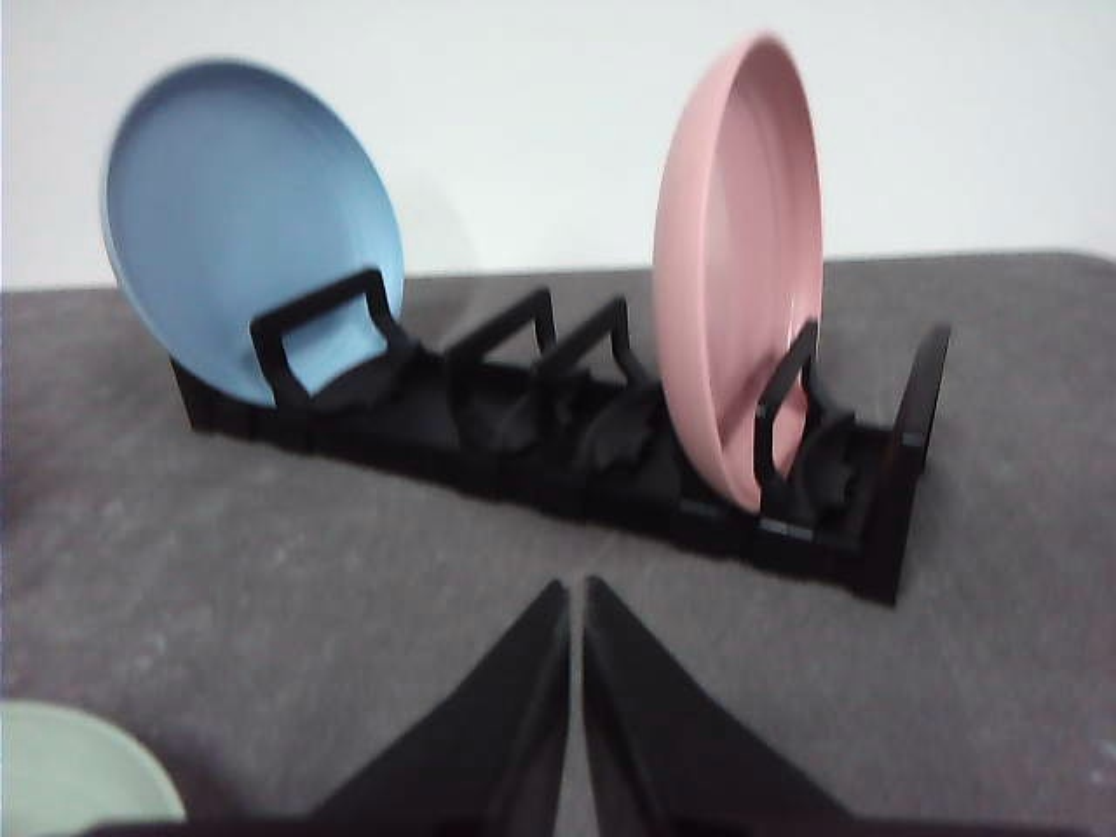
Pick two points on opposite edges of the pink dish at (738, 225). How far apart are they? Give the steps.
Actual size ≈ 17.1 cm
Edge pixels: (738, 46), (738, 503)
Apparent size = 503 − 46 = 457 px
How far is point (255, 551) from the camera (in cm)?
37.0
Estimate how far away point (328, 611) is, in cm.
33.2
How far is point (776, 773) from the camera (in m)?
0.073
